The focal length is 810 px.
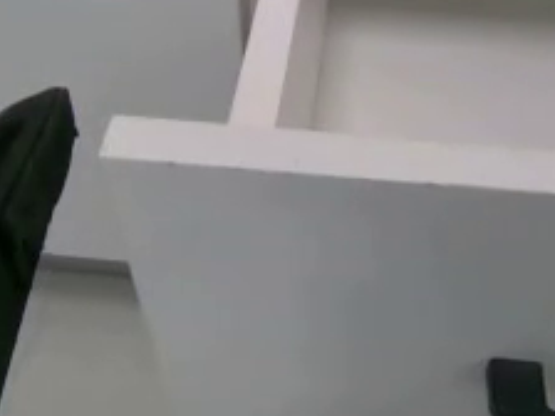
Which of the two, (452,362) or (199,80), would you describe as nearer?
(452,362)

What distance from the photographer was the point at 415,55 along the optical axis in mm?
511

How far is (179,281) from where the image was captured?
0.978 ft

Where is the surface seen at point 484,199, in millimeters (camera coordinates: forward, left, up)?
(243, -63, 3)

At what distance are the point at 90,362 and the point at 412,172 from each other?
23.42 inches

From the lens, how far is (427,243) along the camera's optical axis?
26.4 cm

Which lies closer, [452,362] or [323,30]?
[452,362]

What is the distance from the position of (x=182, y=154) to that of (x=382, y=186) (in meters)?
0.063

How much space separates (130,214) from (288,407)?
143 mm

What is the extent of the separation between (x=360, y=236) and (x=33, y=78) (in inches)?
14.09

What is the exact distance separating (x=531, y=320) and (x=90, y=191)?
0.423 m

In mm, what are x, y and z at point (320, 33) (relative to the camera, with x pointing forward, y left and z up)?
(472, -26, 104)

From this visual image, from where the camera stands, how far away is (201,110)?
1.806ft

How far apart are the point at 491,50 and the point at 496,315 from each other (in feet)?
0.880

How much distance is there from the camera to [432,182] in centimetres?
24.1

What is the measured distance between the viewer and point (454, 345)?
31.4 cm

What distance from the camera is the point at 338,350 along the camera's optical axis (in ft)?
1.070

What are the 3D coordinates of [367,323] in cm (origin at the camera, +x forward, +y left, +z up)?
(30.7, -3.4, -4.3)

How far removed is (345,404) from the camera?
36.3 cm

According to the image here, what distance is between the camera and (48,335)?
0.795 m
